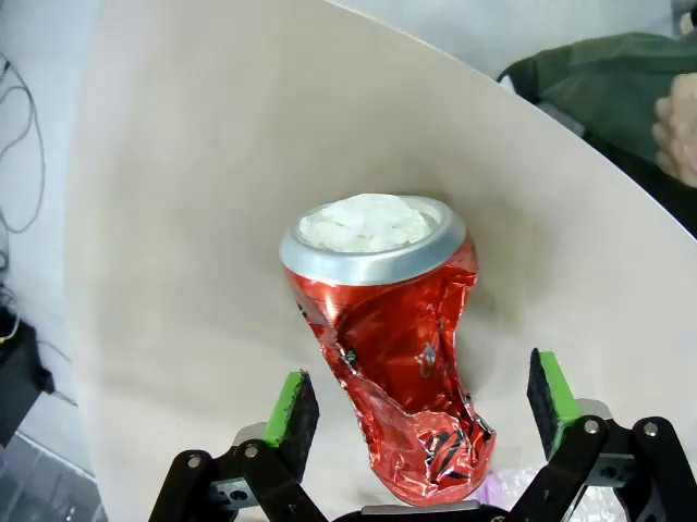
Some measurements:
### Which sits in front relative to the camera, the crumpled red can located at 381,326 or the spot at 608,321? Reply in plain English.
When the crumpled red can located at 381,326 and the spot at 608,321 are compared by distance to the camera, the closer is the crumpled red can located at 381,326.

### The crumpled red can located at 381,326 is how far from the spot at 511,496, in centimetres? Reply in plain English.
The segment joining the spot at 511,496 and the crumpled red can located at 381,326 has a length of 21.0 centimetres.

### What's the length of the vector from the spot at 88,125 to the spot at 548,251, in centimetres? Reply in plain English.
The direct distance between the spot at 88,125 and the spot at 548,251 works out to 18.0 centimetres.

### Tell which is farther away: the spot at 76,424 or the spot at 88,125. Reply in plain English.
In terms of distance to the camera, between the spot at 76,424 and the spot at 88,125 the larger belongs to the spot at 76,424.

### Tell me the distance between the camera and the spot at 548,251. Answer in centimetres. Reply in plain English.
In camera coordinates, the spot at 548,251 has a depth of 13.4 centimetres.

